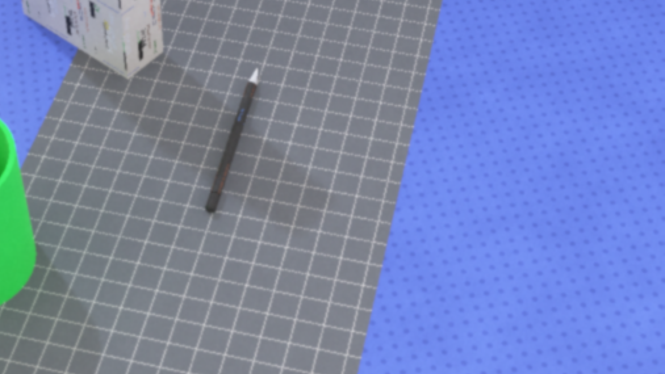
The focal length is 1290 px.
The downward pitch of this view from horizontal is 50 deg.
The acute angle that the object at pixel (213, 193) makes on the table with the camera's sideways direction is 79 deg.
